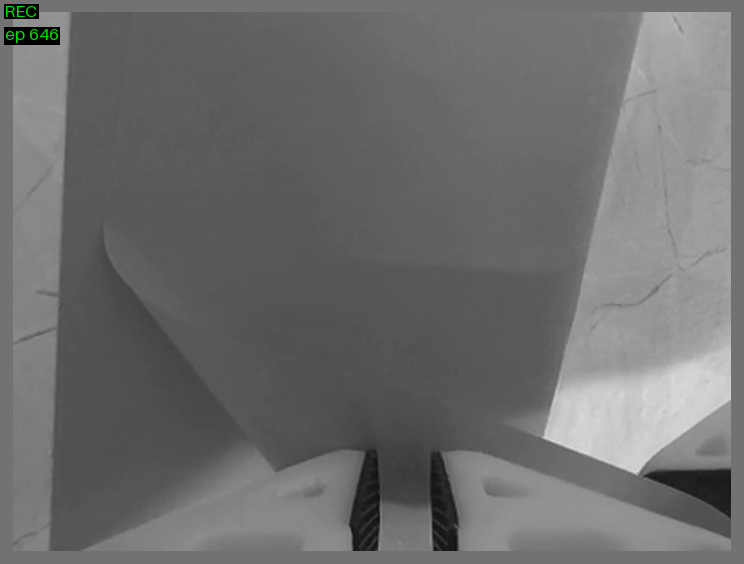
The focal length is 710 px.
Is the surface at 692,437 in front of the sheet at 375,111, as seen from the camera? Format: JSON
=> {"value": false}
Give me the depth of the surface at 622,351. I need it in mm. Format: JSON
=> {"value_mm": 163}
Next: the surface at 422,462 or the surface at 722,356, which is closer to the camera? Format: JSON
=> {"value": "surface at 422,462"}
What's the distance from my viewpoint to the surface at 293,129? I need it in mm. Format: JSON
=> {"value_mm": 89}
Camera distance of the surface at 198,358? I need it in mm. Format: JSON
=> {"value_mm": 92}
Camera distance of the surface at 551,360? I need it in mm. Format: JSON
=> {"value_mm": 143}
